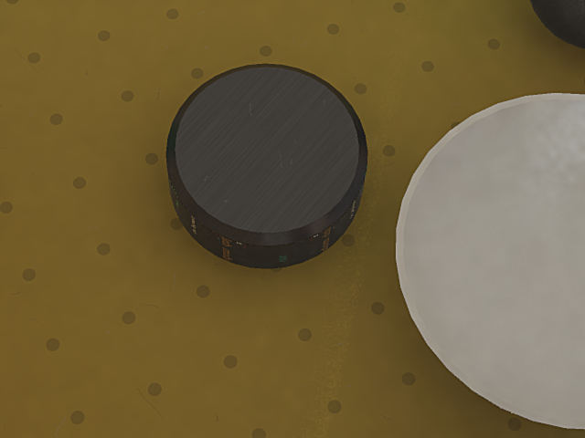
Input: Looking at the picture, what's the actual width of the can at pixel [266, 165]? In cm, please.
Output: I'd estimate 8.3 centimetres.
Input: From this vantage point, how far off is the can at pixel [266, 165]? In cm, please.
Output: Maybe 58.2 centimetres.
